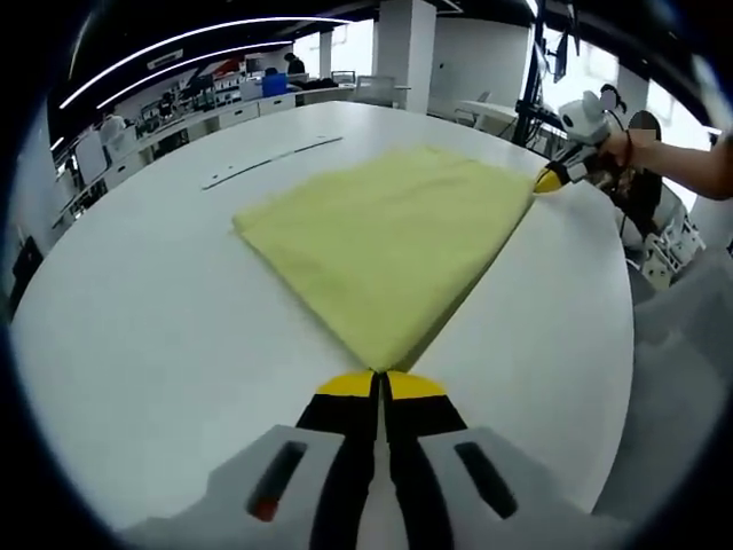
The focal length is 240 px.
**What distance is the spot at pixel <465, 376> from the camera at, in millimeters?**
125 millimeters

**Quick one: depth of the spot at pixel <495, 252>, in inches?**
8.0 inches

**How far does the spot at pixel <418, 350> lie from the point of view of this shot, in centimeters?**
13.7 centimeters

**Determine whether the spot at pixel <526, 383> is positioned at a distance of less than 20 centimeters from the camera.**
yes

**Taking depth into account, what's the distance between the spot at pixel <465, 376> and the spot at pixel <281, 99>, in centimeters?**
255.1 centimeters

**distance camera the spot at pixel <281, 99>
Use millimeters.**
1766 millimeters

